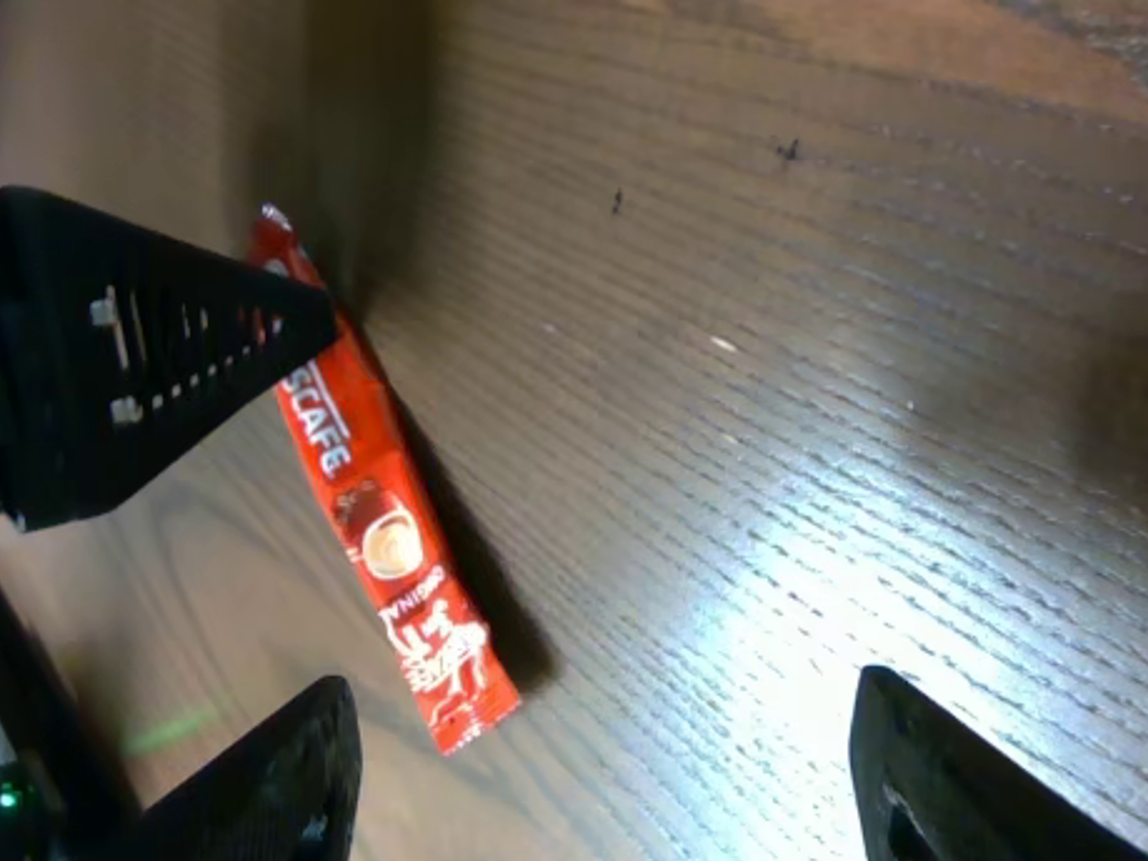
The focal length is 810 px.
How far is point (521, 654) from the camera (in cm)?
19.6
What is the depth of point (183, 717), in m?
0.331
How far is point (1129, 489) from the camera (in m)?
0.113
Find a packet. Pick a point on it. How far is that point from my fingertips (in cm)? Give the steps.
Where the fingertips would meet: at (588, 745), depth ≈ 9.5 cm
Packet: at (333, 399), depth ≈ 21.8 cm
Ahead = object depth - fingertip depth = 21.8 - 9.5 = 12.3 cm
Right of the fingertips ≈ -6.9 cm
Down from the fingertips ≈ -4.8 cm
Straight-line distance = √(ahead² + right² + down²) = √(12.3² + (-6.9)² + (-4.8)²) = 14.9 cm
